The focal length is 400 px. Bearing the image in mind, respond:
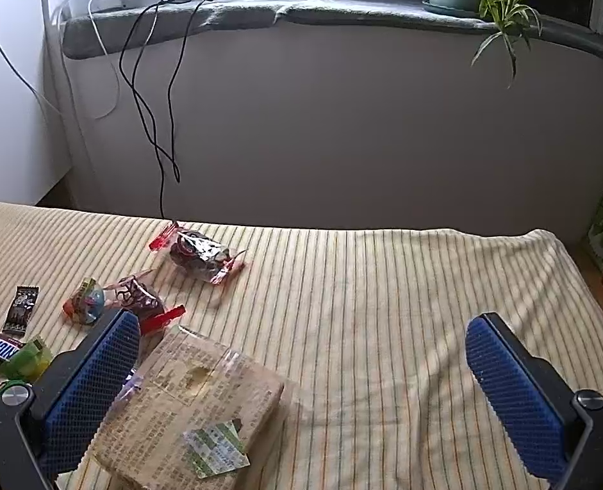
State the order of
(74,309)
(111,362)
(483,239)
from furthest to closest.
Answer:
(483,239), (74,309), (111,362)

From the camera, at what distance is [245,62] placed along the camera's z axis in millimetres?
590

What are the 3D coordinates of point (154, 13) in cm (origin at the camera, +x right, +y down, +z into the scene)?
(-25.0, -38.2, 54.4)

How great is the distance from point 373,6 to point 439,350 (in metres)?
0.550

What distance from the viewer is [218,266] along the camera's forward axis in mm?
339

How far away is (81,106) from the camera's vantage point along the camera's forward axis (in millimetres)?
662

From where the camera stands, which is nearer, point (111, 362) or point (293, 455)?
point (111, 362)

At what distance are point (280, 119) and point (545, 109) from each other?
0.489 meters

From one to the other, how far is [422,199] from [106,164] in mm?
644

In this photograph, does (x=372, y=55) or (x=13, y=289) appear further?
(x=372, y=55)

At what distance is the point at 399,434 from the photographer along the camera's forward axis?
0.765ft

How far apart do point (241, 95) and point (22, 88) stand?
0.425 meters

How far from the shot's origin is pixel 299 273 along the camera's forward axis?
353 millimetres

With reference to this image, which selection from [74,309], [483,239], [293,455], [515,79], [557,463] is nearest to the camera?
[557,463]

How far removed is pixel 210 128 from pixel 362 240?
0.410 m

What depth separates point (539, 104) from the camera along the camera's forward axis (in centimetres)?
58.6

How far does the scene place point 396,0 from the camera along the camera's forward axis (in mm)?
734

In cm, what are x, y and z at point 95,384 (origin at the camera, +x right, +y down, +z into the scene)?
(-4.8, 3.5, 8.1)

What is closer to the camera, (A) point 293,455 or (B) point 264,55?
(A) point 293,455

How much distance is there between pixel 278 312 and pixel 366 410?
0.361ft

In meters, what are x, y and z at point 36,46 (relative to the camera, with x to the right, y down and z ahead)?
(-0.509, -0.360, 0.552)

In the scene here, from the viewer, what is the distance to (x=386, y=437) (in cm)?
23.3

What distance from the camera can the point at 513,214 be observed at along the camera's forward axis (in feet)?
2.408
